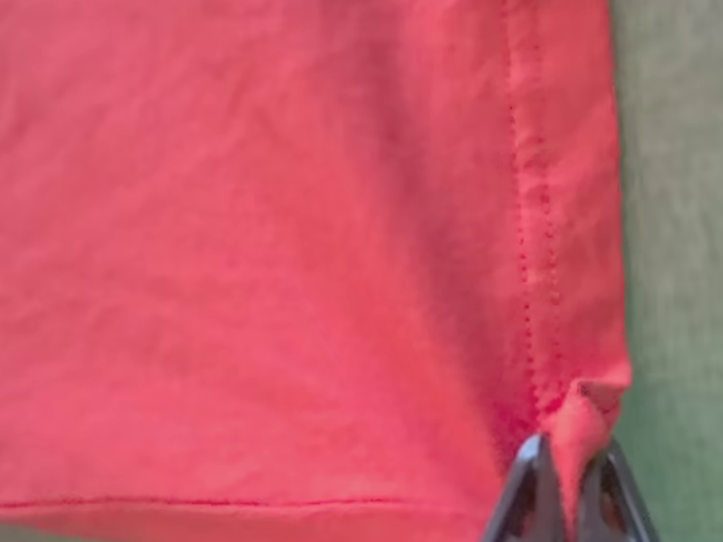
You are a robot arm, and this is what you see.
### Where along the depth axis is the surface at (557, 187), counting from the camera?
About 11.4 centimetres

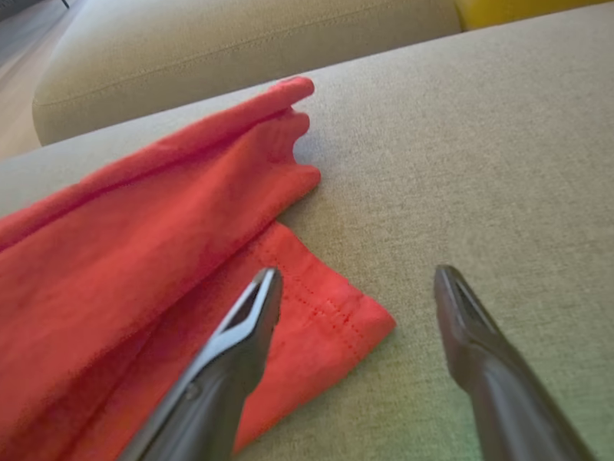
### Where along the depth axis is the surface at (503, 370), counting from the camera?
About 6.7 centimetres

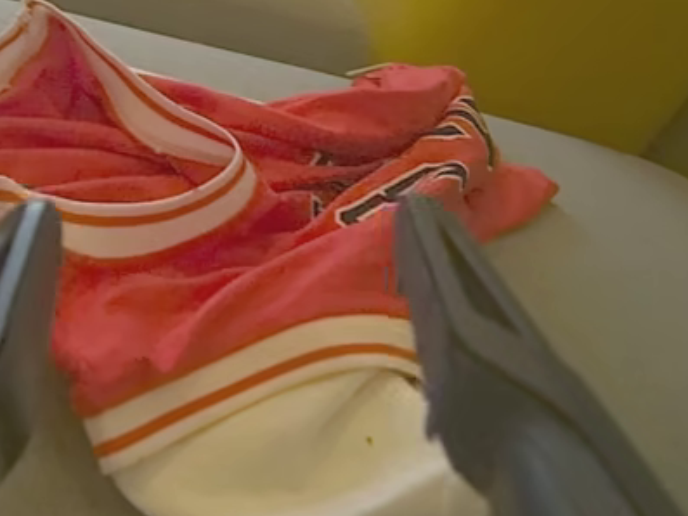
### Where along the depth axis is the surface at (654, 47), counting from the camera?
About 86.6 centimetres

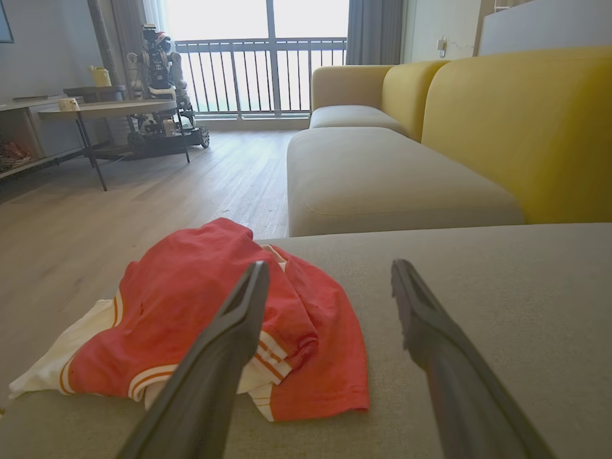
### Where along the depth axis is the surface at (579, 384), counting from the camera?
About 23.2 centimetres

